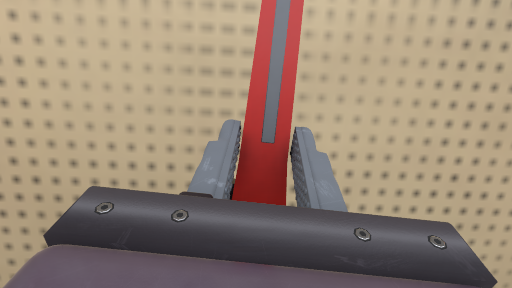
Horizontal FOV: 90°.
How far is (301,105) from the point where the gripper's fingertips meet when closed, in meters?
0.18

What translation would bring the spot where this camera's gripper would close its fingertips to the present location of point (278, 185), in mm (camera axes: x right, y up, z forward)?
(7, -29, -10)

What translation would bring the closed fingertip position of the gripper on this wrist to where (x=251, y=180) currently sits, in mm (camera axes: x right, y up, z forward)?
(-9, -26, -10)

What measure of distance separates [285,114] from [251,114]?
20 mm

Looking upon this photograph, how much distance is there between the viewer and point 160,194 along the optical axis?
0.08 metres

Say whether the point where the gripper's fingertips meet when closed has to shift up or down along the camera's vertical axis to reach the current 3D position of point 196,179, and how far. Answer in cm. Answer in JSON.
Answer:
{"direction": "down", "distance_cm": 1.9}

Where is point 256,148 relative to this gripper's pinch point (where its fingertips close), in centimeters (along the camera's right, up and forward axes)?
(-0.6, -0.7, -1.2)

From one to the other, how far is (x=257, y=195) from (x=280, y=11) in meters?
0.11

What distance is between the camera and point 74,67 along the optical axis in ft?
1.02

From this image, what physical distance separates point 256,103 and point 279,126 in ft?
0.06

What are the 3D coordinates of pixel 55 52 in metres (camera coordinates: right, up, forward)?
(-0.241, 0.110, 0.307)

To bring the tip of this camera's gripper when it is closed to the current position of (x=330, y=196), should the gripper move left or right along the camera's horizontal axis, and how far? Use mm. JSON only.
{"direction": "right", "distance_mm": 23}

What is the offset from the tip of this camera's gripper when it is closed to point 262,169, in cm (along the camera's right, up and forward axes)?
(-0.3, -2.0, -1.1)

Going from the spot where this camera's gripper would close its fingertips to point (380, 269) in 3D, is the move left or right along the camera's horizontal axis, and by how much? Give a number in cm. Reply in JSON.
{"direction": "right", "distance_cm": 2.3}

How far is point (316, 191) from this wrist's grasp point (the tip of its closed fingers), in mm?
67

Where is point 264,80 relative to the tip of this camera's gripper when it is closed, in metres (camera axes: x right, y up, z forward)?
(-0.002, 0.032, -0.015)

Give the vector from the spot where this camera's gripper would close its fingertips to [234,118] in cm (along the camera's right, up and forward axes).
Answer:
(-3.5, 2.9, 16.8)

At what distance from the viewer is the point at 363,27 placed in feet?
1.03

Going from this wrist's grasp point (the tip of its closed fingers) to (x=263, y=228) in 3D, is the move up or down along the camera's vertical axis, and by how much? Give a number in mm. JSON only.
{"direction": "down", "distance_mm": 27}

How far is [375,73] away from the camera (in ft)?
1.07
